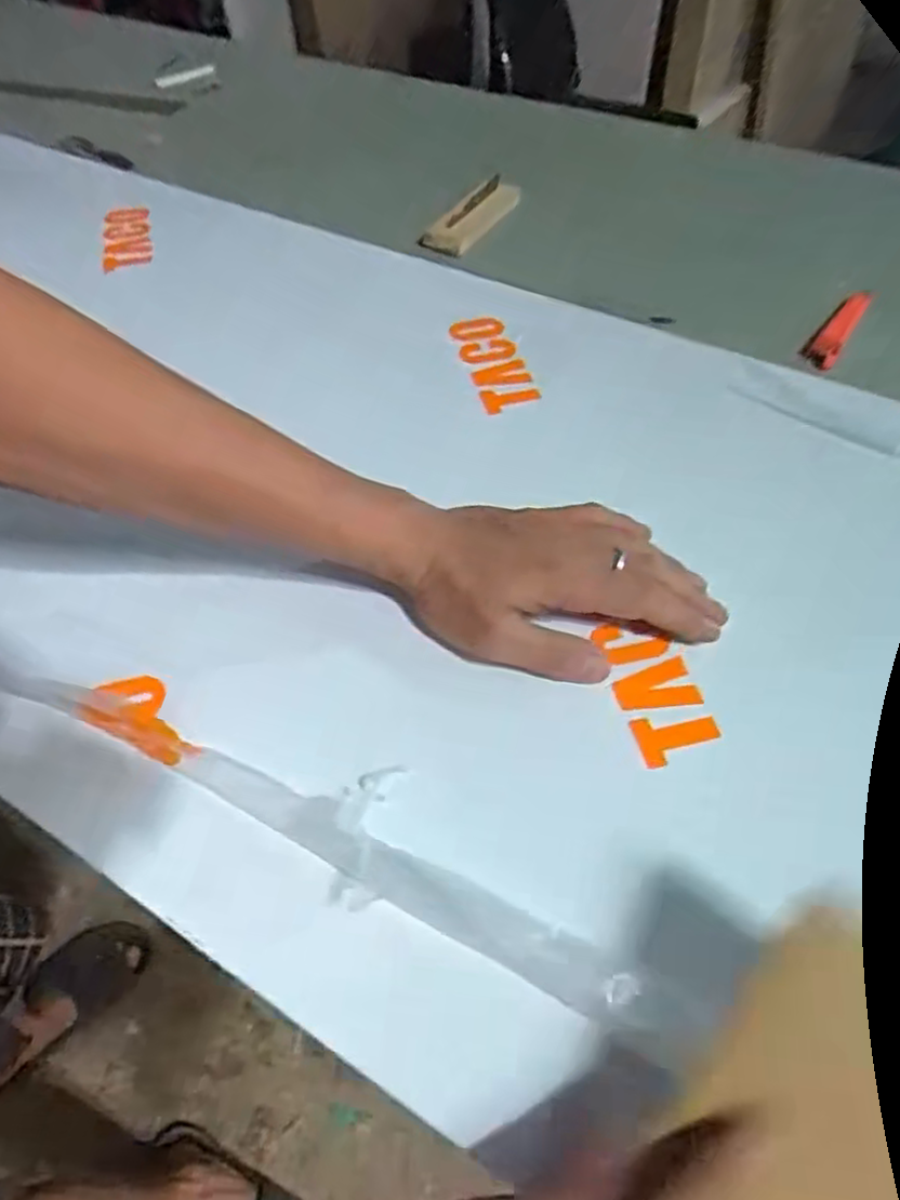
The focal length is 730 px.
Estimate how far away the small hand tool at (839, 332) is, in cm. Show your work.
Edge pixels: (868, 292), (811, 366)
True size across the view ≈ 7.8 cm
Size in pixels = sqrt((868 - 811)^2 + (366 - 292)^2) = 93 px
Distance from the camera = focal length * true size / size in pixels = 730 * 7.8 / 93 = 61.2 cm
